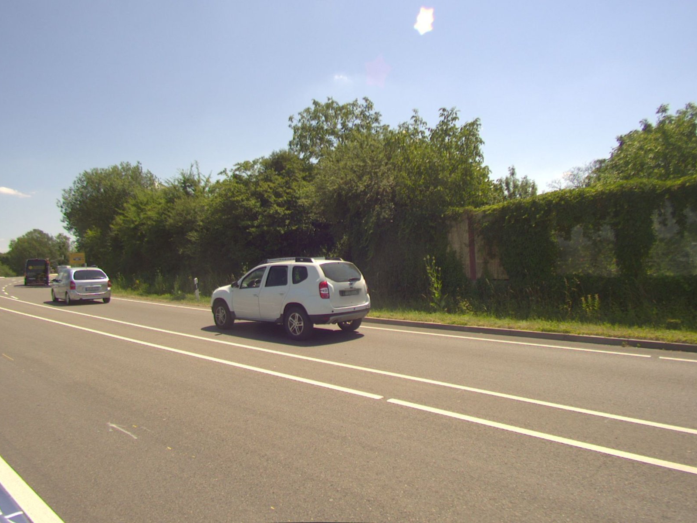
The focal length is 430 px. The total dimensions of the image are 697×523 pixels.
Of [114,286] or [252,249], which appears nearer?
[114,286]

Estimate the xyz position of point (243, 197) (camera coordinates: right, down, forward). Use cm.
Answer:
(-522, -307, 2120)

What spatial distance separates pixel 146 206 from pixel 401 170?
26.1 metres

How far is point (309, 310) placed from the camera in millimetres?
8477

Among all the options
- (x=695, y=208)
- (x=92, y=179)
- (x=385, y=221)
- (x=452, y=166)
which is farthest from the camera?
(x=92, y=179)

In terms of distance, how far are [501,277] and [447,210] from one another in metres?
2.55

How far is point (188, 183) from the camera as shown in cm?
3096

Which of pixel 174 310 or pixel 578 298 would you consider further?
pixel 174 310

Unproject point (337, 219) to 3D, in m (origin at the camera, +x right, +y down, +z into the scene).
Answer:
(-0.52, -1.88, 20.24)

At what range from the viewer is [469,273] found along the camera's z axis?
13.3 meters

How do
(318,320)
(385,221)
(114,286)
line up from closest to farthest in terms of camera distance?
(318,320) → (385,221) → (114,286)

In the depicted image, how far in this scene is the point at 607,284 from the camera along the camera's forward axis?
1095 cm

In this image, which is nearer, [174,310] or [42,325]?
[42,325]

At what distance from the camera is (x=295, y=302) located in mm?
8697

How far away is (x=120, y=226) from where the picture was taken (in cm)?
3959

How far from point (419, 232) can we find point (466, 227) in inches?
65.4

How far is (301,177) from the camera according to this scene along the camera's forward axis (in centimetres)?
2546

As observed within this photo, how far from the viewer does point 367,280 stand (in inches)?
305

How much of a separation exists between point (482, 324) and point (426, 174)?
673cm

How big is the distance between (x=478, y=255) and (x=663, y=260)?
4343 mm

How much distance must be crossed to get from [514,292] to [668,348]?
4912mm

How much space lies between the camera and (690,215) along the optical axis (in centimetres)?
1011

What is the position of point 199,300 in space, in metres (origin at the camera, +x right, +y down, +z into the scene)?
(-6.25, 1.58, 17.92)
